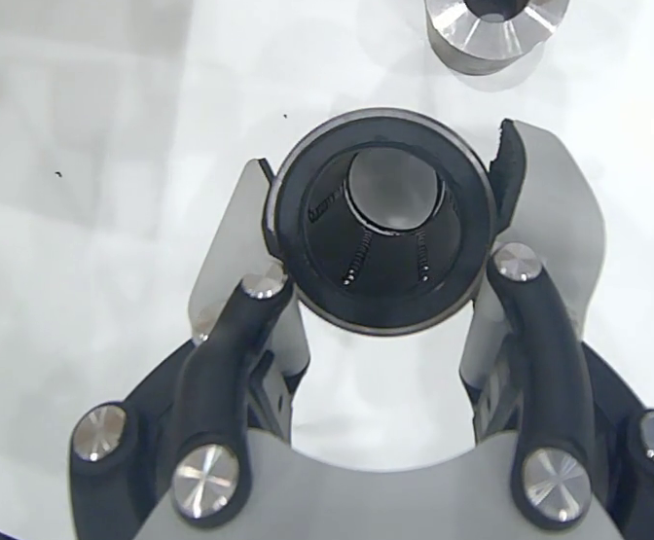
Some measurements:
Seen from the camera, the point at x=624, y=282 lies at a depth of 16 centimetres.
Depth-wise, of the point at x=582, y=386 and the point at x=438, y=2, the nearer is the point at x=582, y=386.
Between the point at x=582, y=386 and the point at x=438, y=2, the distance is 9 centimetres.
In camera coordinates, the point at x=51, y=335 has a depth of 23 centimetres.
